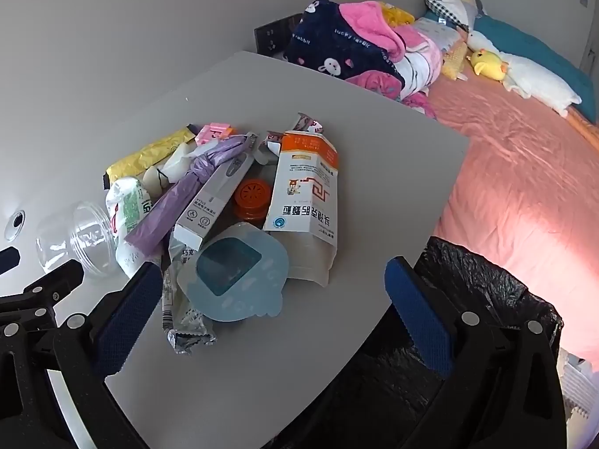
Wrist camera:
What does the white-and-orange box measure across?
about 6.0 centimeters
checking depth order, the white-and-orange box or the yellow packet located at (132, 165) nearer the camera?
the white-and-orange box
